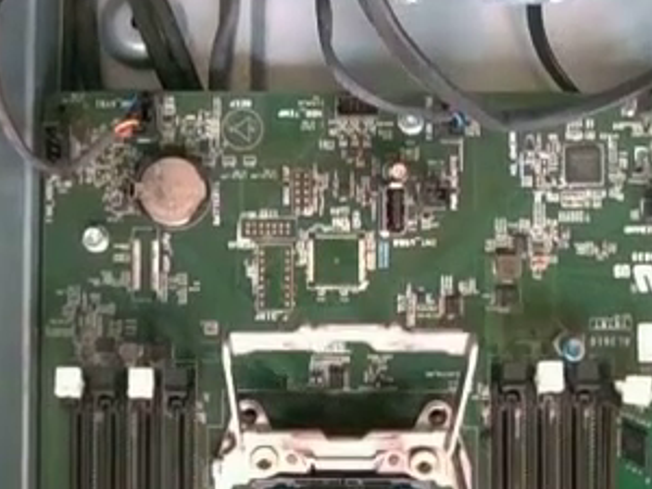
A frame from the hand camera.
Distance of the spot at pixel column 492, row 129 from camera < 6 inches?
No.
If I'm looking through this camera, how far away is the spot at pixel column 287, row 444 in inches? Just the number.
9.9
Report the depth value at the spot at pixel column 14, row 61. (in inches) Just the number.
9.3
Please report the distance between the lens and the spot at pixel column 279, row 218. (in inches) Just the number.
10.2
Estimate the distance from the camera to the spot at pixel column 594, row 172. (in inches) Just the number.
10.2
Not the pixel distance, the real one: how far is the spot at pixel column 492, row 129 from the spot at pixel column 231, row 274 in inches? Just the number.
3.4
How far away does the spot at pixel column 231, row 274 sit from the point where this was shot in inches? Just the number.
10.2
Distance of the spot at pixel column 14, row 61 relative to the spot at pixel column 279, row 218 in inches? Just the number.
3.5
